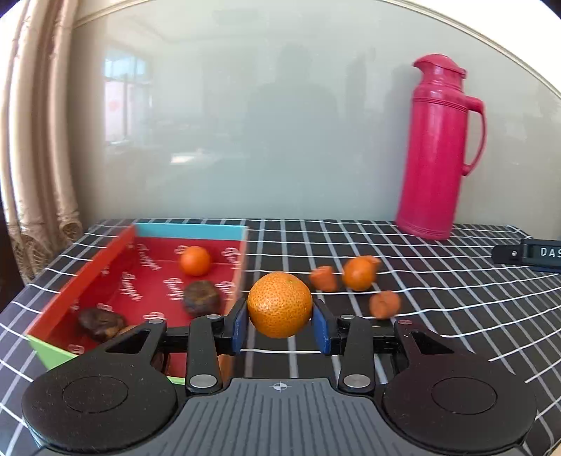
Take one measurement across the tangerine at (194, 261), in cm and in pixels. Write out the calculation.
True span ≈ 3.9 cm
Endpoints: (179, 261), (211, 261)
Span in the image = 211 - 179 = 32 px
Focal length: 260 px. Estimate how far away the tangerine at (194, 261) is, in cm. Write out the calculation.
Depth = focal length · true span / span in the image = 260 · 3.9 / 32 = 31.7 cm
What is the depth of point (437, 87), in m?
0.353
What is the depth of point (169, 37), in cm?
37.9
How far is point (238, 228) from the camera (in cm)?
32.2
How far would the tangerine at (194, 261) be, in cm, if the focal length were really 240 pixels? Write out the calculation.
Depth = focal length · true span / span in the image = 240 · 3.9 / 32 = 29.2 cm
